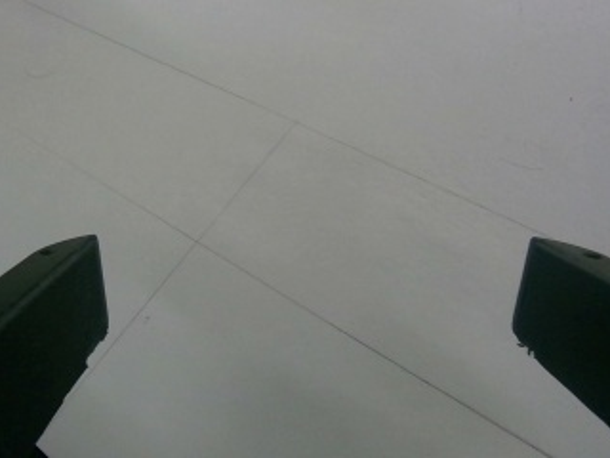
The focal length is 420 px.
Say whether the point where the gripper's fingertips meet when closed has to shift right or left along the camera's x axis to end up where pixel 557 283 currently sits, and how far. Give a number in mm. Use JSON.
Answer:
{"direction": "right", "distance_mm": 50}

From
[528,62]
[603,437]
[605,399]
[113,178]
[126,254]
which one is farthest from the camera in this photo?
[528,62]

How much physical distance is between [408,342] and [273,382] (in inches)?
2.42

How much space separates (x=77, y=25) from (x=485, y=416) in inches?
13.62

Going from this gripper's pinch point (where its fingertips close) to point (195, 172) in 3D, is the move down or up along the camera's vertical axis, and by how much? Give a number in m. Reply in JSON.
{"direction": "up", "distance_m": 0.038}

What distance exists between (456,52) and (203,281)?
0.703 feet

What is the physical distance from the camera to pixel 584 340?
8.0 cm

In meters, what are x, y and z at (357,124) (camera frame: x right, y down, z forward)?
(0.030, -0.060, 0.243)

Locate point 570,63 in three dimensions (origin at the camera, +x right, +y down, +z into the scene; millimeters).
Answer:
(163, -102, 268)

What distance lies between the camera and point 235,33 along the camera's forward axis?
0.281 metres

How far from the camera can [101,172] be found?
0.740ft

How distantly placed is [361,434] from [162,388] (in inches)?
3.33

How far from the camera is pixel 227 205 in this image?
21.7 cm

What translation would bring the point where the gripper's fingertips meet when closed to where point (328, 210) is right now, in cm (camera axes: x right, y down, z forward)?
(1.3, -1.6, 10.3)

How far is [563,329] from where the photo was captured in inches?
3.32

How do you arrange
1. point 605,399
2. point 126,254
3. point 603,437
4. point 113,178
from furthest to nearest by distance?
point 113,178, point 126,254, point 603,437, point 605,399

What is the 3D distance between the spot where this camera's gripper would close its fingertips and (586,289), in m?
0.062

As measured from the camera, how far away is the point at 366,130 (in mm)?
241

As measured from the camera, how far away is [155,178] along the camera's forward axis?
0.224 m

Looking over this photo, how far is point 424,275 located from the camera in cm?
20.0

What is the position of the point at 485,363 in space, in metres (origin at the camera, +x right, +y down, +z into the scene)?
(0.076, 0.057, 0.182)

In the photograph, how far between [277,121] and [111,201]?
0.343 feet

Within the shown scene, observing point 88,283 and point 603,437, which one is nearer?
point 88,283

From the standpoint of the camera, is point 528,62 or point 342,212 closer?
point 342,212

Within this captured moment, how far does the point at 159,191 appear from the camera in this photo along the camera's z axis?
220 millimetres

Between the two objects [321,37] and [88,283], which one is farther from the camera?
[321,37]

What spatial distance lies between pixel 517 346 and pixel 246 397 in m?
0.118
